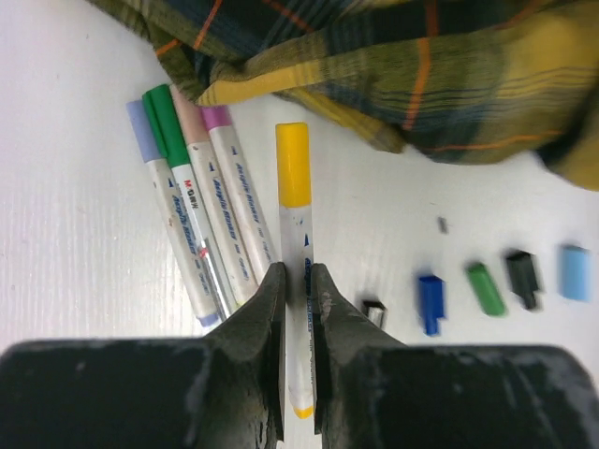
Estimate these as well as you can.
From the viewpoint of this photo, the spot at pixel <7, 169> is 18.8 cm away.
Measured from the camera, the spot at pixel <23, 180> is 18.9 cm away.
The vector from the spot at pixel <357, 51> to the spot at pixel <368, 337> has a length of 9.9 cm.
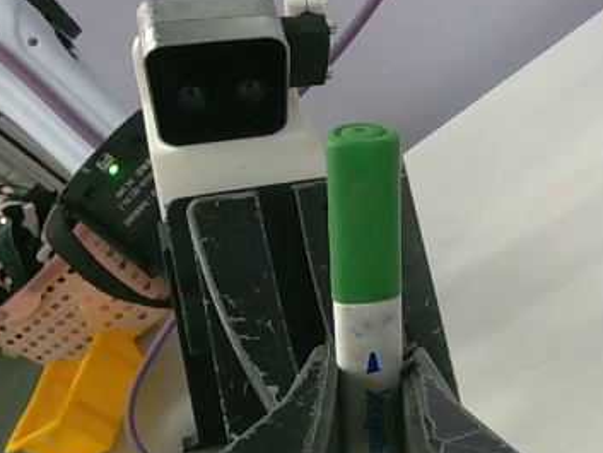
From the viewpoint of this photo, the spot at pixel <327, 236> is 19.9 cm away.
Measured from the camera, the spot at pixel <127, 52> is 79.9 cm away.
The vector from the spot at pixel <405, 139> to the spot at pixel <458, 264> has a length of 29.1 cm.
